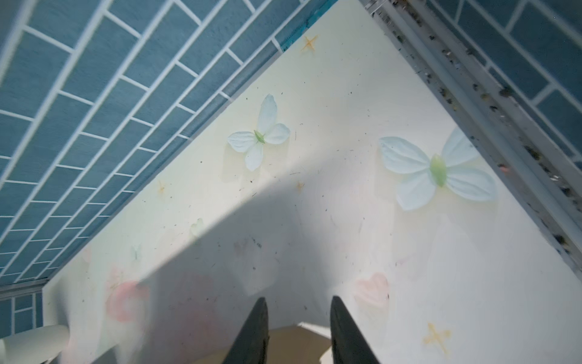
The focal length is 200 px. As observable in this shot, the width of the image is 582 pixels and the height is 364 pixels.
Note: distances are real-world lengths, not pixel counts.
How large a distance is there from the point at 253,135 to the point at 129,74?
0.608 feet

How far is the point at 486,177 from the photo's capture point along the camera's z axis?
200 mm

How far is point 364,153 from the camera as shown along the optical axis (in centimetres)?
25.4

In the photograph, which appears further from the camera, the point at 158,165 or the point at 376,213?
the point at 158,165

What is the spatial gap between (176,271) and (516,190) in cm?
48.8

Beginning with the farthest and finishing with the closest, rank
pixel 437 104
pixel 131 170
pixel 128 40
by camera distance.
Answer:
pixel 131 170
pixel 128 40
pixel 437 104

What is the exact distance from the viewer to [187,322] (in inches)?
13.96

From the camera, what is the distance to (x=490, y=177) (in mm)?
199

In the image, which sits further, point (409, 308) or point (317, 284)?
point (317, 284)

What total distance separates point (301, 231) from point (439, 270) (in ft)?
0.512

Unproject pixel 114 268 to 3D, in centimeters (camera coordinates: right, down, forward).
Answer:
(-42.3, 17.0, 47.6)

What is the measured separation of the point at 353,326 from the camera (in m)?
0.075

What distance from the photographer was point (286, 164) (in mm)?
301

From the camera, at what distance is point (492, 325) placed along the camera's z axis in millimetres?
187

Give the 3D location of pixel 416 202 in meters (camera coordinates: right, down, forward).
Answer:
(0.131, 0.012, 0.224)

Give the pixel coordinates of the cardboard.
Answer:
[299, 343]

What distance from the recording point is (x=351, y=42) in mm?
277

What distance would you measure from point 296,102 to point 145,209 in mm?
391
